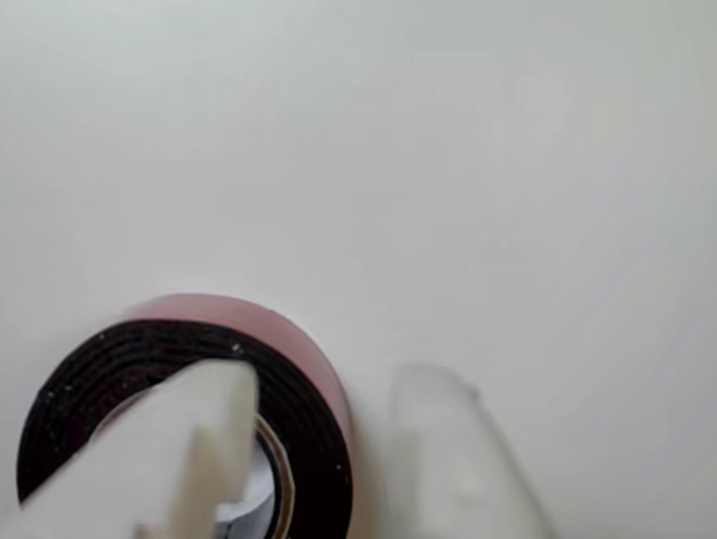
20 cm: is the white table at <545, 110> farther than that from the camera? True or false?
false
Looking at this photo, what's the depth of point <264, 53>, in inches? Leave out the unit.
5.6
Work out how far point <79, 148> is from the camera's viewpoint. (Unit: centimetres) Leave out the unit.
13.7
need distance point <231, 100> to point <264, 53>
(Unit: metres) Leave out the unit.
0.020
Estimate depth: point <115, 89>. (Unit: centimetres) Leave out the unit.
13.8
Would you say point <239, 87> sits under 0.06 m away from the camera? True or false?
false
